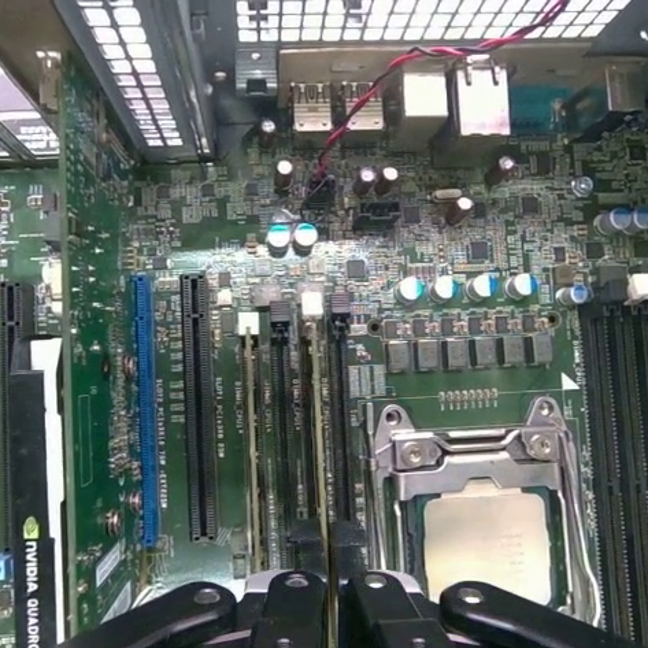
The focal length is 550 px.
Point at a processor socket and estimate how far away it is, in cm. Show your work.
Position in the image: (480, 526)
Opposite edges: (424, 541), (548, 541)
Apparent size = 548 - 424 = 124 px
Real size ≈ 4.4 cm
Depth = focal length * real size / apparent size = 550 * 4.4 / 124 = 19.5 cm
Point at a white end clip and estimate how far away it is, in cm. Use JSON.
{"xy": [311, 303], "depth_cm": 17.6}
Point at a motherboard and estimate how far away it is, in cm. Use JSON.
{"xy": [470, 207], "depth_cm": 18.9}
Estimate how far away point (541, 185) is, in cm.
20.3
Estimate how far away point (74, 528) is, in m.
0.118
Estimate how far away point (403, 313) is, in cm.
19.6
